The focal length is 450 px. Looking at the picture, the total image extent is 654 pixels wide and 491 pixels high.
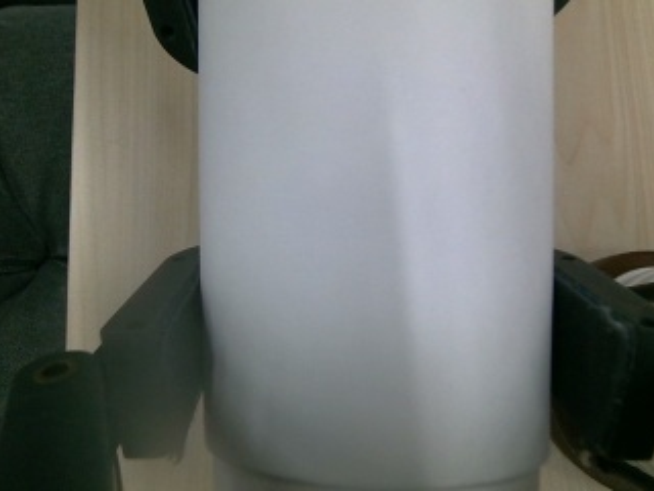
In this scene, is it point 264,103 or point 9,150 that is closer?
point 264,103

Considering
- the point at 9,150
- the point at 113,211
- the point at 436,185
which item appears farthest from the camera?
the point at 9,150

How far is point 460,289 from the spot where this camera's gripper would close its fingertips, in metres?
0.047

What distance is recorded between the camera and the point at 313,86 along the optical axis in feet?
0.212

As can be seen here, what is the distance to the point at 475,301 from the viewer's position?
6.7 centimetres

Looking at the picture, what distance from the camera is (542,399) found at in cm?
7.6

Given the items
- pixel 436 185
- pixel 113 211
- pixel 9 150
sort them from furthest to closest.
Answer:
pixel 9 150 → pixel 113 211 → pixel 436 185

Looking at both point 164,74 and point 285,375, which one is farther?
point 164,74

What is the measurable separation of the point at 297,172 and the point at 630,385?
5.9cm

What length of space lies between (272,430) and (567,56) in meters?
0.237

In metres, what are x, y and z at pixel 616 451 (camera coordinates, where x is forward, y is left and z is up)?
(0.070, -0.046, -0.032)

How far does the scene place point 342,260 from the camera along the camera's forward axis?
6.6 centimetres

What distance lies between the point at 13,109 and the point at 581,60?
0.331 meters

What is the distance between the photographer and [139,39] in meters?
0.218

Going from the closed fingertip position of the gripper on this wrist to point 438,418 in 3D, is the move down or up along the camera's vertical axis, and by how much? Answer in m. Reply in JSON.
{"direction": "down", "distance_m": 0.019}

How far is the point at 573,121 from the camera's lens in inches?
8.58

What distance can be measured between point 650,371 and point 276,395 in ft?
0.185

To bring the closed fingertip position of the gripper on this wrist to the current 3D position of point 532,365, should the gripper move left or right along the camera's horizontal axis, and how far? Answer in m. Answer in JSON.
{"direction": "right", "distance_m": 0.025}

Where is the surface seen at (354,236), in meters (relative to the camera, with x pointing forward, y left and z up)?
(0.065, -0.004, 0.001)

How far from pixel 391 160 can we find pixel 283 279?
24mm

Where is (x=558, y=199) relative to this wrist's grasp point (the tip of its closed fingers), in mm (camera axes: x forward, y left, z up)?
(99, -102, 28)

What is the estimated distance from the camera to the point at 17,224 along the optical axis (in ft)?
0.922

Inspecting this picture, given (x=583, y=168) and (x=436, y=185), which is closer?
(x=436, y=185)

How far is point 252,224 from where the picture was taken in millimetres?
70

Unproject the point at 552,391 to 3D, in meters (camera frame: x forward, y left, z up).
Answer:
(0.084, -0.043, -0.028)

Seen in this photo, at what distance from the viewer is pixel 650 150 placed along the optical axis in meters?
0.217
